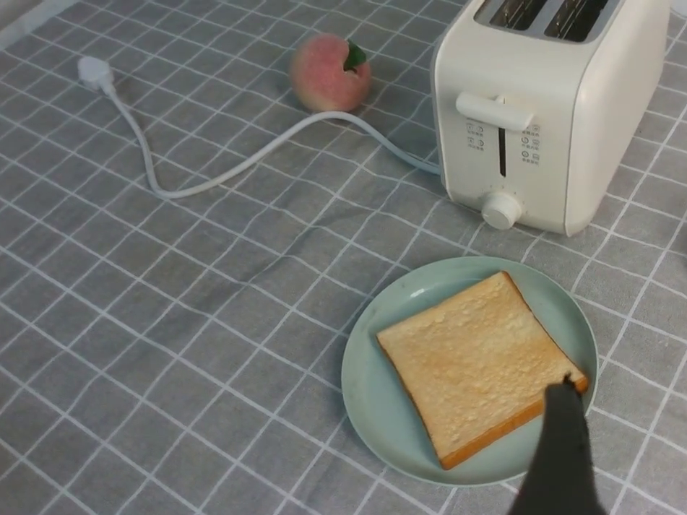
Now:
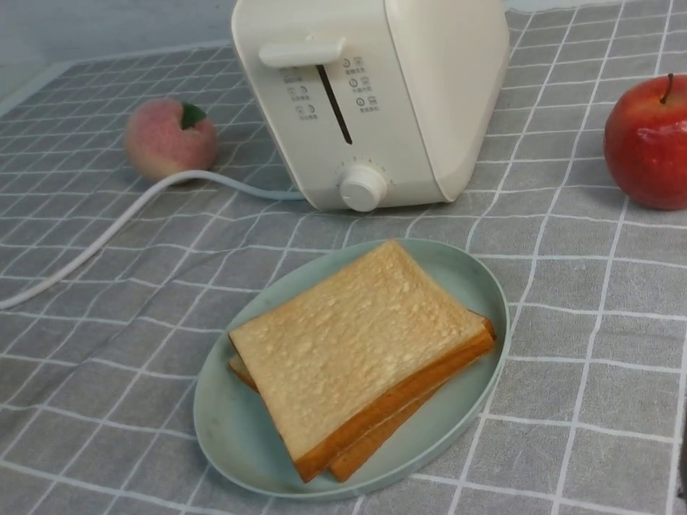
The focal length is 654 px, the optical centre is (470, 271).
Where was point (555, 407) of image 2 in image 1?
[614, 464]
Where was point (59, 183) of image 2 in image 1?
[214, 65]
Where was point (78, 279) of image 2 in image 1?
[235, 189]
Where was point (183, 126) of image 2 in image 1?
[345, 67]
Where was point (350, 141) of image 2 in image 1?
[503, 174]
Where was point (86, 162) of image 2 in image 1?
[238, 48]
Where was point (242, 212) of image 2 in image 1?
[384, 170]
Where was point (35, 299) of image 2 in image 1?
[197, 197]
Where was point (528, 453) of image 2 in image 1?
hidden
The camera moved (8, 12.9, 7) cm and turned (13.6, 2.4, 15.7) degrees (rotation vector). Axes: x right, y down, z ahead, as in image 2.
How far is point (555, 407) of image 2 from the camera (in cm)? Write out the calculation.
In image 1: (614, 464)
Lens distortion: small
Corrected for the turn = (614, 464) rotated by (-13.6, -2.4, -15.7) degrees = (671, 595)
Parallax in y = 595 - 407 = 188 px
Pixels from centre = 595 - 271 = 324 px
Depth = (focal length * move down - pixels from centre * move ahead) / parallax = (654 * 12.9 - 324 * 7) / 188 = (8436.6 - 2268) / 188 = 6168.6 / 188 = 32.8 cm
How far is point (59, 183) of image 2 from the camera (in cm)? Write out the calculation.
In image 1: (214, 65)
Lens distortion: small
Corrected for the turn = (214, 65) rotated by (-13.6, -2.4, -15.7) degrees = (166, 301)
Parallax in y = 301 - 183 = 118 px
Pixels from centre = 301 - 271 = 30 px
Depth = (focal length * move down - pixels from centre * move ahead) / parallax = (654 * 12.9 - 30 * 7) / 118 = (8436.6 - 210) / 118 = 8226.6 / 118 = 69.7 cm
